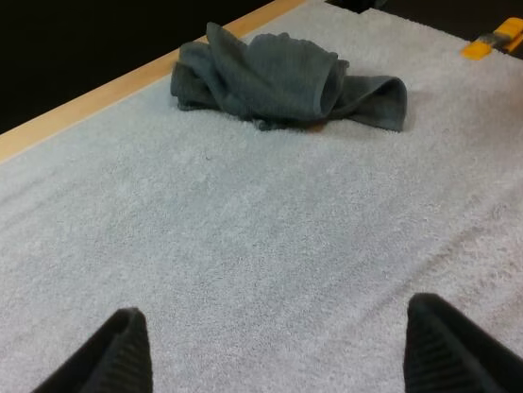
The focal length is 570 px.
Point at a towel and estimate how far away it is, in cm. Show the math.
Pixel: (277, 81)
Edge pixels: (175, 67), (406, 99)
Size in pixels = √((406 − 175)² + (99 − 67)²) = 233 px
Real size ≈ 26.4 cm
Depth = focal length × real size / size in pixels = 570 × 26.4 / 233 = 64.6 cm
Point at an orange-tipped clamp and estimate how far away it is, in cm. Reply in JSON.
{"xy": [507, 38], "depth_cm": 71.5}
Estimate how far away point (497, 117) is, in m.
0.607
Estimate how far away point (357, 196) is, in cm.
54.3
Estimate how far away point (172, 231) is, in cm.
53.3
